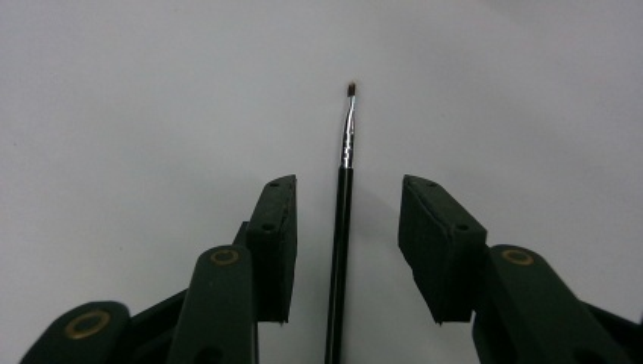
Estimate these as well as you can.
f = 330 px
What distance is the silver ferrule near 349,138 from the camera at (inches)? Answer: 5.4in.
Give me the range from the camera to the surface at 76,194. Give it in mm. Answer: 132mm.
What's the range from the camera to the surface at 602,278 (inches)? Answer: 5.1in.
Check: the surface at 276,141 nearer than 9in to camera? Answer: Yes.
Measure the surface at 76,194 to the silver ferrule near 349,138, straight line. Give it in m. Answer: 0.113m.
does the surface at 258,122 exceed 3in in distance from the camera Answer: Yes.
